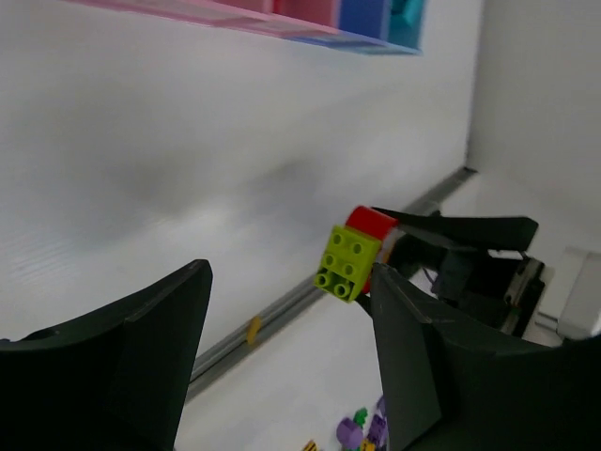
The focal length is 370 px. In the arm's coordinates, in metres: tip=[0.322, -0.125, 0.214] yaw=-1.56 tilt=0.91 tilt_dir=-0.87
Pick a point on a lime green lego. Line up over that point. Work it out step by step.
Lime green lego: pixel (351, 251)
Spot straight below the gripper: (108, 184)
Gap right in the image: about 0.098 m
Gap up in the image: about -0.035 m
Image right, in the arm's axes = (cos(yaw), sin(yaw)) = (cos(-1.56), sin(-1.56)) = (0.011, -1.000)
Image up, in the arm's axes = (-sin(yaw), cos(yaw)) = (1.000, 0.011)
Move = gap right * image right + gap up * image up = 0.098 * (0.011, -1.000) + (-0.035) * (1.000, 0.011) = (-0.034, -0.098) m
Goal = tip + move = (0.322, -0.125) + (-0.034, -0.098) = (0.288, -0.223) m
Distance to move = sqrt((-0.034)^2 + (-0.098)^2) = 0.104 m
Lined up before moving (within 0.02 m)? 0.104 >= 0.02, so no
